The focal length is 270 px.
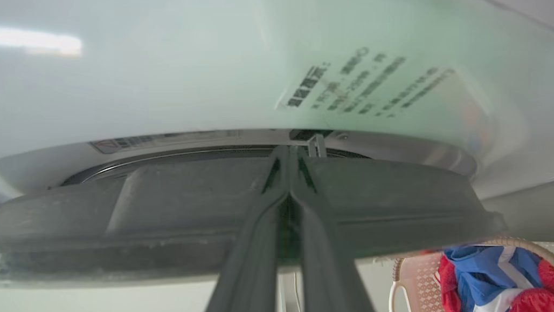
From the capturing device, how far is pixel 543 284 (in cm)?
35.4

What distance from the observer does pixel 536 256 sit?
385mm

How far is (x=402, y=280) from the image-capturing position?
52.3 cm

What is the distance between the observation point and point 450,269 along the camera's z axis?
1.579 feet

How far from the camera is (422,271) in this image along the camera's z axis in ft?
1.739

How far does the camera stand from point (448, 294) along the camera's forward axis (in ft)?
1.503

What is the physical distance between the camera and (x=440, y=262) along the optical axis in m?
0.518

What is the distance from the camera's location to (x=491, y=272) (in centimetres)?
37.9
